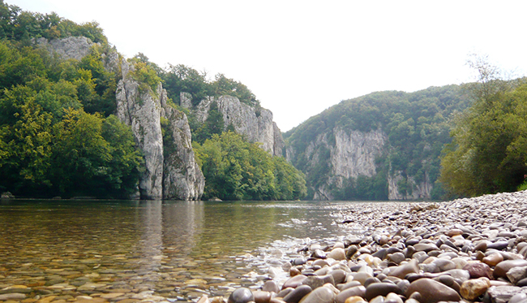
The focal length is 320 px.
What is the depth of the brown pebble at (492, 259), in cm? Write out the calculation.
Endpoints: (484, 263), (501, 254)
Actual size ≈ 21.3 cm
Apparent size = √((501 - 484)² + (263 - 254)²) = 19 px
Depth = focal length × actual size / apparent size = 320 × 21.3 / 19 = 358.7 cm
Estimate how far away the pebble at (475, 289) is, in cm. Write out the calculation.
Endpoints: (461, 296), (488, 279)
Actual size ≈ 28.2 cm
Apparent size = √((488 - 461)² + (296 - 279)²) = 32 px
Depth = focal length × actual size / apparent size = 320 × 28.2 / 32 = 282.0 cm
